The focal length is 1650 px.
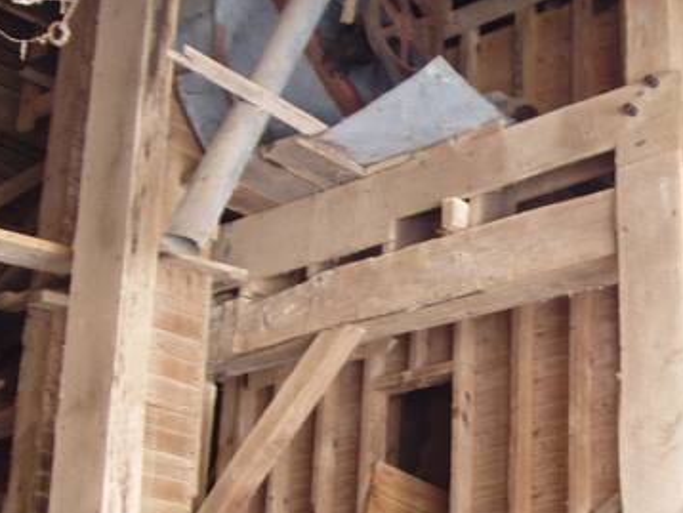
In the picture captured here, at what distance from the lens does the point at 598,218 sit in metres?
6.50

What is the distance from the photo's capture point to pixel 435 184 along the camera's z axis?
726cm

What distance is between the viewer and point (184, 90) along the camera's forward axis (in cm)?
781

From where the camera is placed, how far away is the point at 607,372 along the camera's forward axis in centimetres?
771

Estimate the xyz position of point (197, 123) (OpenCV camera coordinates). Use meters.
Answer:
(-0.67, -0.62, 7.78)

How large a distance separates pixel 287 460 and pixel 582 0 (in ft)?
9.53

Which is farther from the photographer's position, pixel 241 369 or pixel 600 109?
pixel 241 369

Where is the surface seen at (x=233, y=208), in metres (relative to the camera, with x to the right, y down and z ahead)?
(-0.52, -0.23, 8.09)

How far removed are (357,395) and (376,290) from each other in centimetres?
146

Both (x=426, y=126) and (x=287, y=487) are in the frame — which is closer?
(x=426, y=126)

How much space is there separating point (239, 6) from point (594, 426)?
103 inches

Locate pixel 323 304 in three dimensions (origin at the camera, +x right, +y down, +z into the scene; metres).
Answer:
(-0.08, 0.22, 7.45)

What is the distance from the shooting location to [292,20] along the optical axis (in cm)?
753

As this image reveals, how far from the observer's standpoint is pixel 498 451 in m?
7.99

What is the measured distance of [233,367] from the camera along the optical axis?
26.0 ft

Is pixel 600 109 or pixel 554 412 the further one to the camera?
pixel 554 412

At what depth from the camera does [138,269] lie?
24.2 feet

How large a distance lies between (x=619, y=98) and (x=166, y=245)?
85.2 inches

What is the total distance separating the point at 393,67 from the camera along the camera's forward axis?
8.18 meters

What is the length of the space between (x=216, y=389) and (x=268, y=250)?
161cm

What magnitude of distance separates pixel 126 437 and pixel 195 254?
94cm
